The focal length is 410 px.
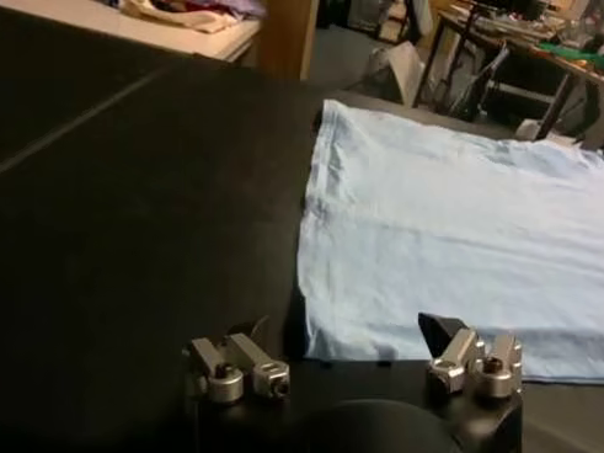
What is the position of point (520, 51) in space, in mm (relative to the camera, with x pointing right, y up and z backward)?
(1061, 849, -1879)

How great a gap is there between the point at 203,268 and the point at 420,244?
0.176 meters

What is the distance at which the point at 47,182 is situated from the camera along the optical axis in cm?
30.9

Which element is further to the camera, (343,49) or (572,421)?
(343,49)

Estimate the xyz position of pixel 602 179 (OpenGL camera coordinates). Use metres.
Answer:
(0.425, 0.067, -0.540)

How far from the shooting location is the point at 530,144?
23.02 inches

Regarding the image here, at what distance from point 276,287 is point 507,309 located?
0.171 m

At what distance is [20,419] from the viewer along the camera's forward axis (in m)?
0.177

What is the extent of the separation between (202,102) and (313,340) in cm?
36.0

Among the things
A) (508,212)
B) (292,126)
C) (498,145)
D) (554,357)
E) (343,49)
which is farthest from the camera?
(343,49)

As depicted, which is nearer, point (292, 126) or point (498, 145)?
point (292, 126)

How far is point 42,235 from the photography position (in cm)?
26.3

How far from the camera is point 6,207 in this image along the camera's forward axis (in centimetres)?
27.8

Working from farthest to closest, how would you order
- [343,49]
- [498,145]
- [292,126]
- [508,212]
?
[343,49] > [498,145] > [292,126] > [508,212]

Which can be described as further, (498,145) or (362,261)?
(498,145)

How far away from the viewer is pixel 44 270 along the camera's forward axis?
0.792ft

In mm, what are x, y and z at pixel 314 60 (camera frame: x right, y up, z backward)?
(126, 1613, -3953)

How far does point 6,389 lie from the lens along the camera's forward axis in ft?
0.607

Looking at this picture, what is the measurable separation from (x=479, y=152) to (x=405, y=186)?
187 mm

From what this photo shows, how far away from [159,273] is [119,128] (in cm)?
20.6

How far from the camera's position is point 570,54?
5.631 ft

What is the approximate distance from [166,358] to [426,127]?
47.8 cm

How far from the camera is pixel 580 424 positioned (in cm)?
22.1
